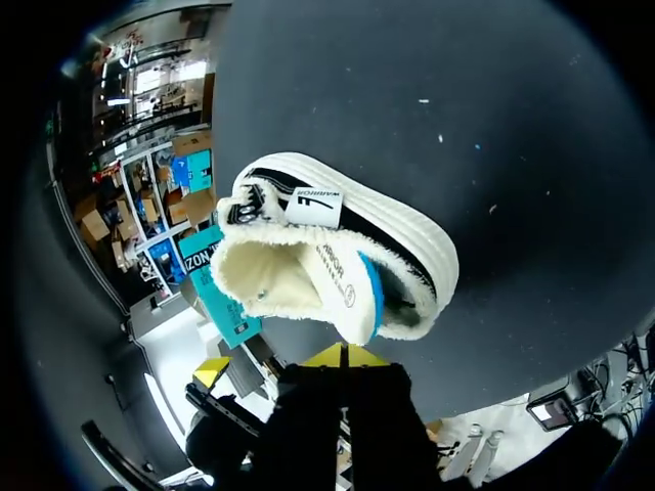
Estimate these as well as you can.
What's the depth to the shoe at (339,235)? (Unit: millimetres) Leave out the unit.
114
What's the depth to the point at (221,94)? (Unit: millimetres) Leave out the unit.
274
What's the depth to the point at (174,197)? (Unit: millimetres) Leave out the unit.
2076
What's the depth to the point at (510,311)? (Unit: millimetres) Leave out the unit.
110
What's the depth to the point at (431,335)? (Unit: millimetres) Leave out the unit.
172
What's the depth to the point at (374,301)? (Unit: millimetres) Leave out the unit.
111
